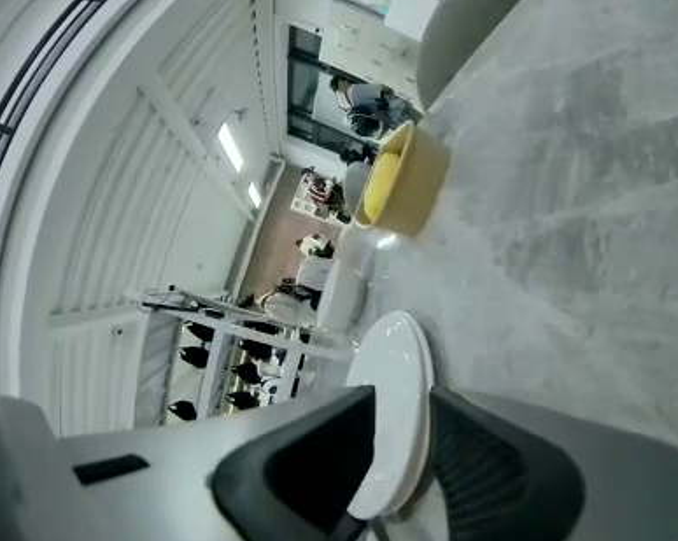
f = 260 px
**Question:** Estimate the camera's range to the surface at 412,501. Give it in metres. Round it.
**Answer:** 0.13 metres

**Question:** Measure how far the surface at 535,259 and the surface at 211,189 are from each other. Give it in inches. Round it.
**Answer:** 177 inches

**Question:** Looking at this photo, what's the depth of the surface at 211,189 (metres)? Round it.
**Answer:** 3.89 metres

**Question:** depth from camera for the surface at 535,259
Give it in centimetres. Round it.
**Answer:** 10 centimetres

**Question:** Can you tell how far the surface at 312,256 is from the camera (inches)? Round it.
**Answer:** 80 inches

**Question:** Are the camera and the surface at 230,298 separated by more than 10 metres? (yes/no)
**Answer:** no

